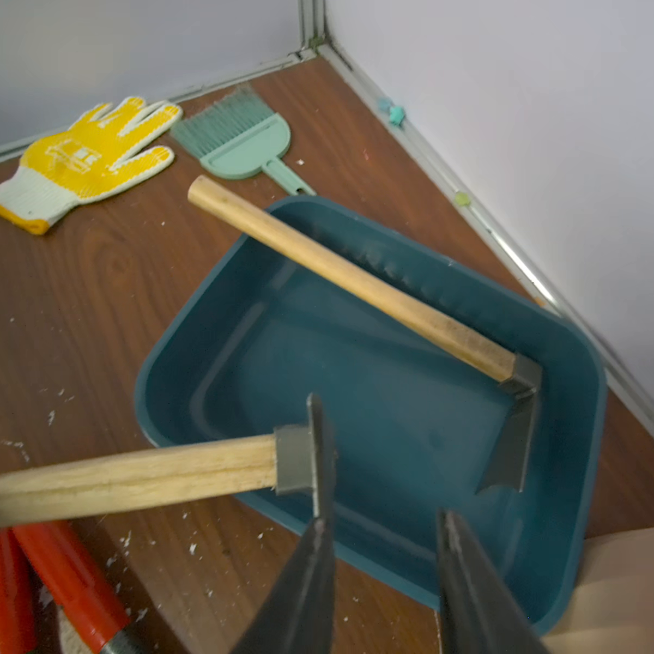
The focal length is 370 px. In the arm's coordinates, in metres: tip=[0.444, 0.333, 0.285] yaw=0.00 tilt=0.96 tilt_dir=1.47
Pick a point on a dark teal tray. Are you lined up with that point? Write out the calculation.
Dark teal tray: at (271, 337)
Going straight down, the gripper lands at: (335, 539)
Offset right in the image ≈ -0.078 m
Offset up in the image ≈ 0.173 m
Image right, in the arm's axes = (cos(yaw), sin(yaw)) = (cos(0.00), sin(0.00)) = (1.000, 0.000)
Image up, in the arm's axes = (-sin(yaw), cos(yaw)) = (0.000, 1.000)
Move = offset right * image right + offset up * image up = -0.078 * (1.000, 0.000) + 0.173 * (0.000, 1.000) = (-0.078, 0.173) m
New position = tip + move = (0.444, 0.333) + (-0.078, 0.173) = (0.366, 0.506) m
Distance to move = sqrt((-0.078)^2 + 0.173^2) = 0.190 m
Lined up (within 0.02 m)? 0.190 >= 0.02, so no
